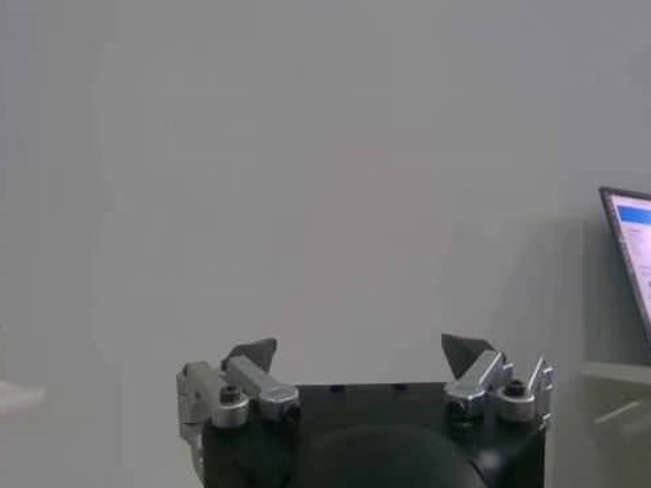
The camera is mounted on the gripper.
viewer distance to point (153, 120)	55.9 centimeters
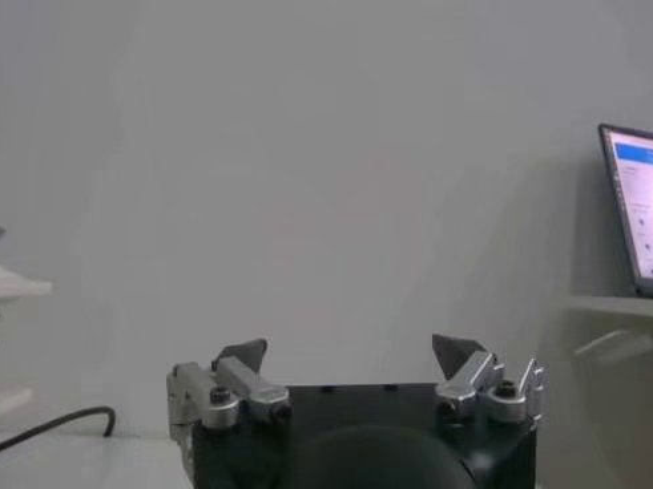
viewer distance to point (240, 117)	55.9 centimeters
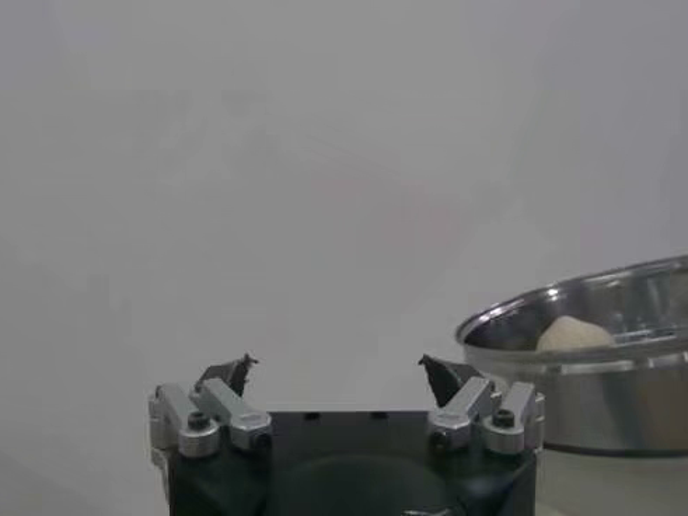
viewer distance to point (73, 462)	62.0 centimeters
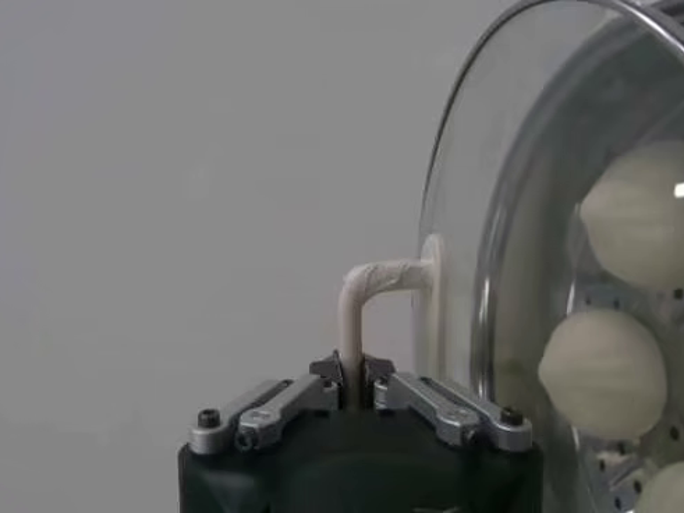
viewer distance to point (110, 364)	45.4 centimeters
